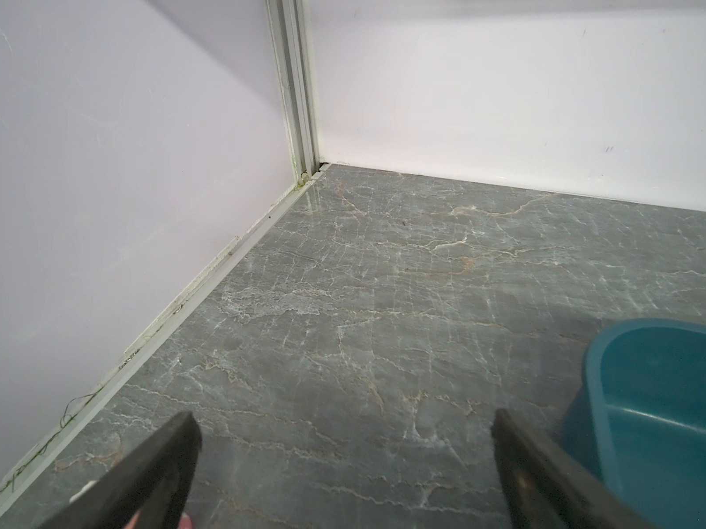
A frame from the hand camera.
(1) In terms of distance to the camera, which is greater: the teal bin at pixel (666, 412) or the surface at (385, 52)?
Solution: surface at (385, 52)
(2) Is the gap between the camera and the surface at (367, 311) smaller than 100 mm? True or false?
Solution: false
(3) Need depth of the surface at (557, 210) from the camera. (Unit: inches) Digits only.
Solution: 13.6
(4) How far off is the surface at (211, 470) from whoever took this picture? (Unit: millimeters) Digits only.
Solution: 177
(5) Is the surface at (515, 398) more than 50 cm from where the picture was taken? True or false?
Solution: false
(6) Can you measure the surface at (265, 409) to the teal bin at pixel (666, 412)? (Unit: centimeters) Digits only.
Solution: 23.9
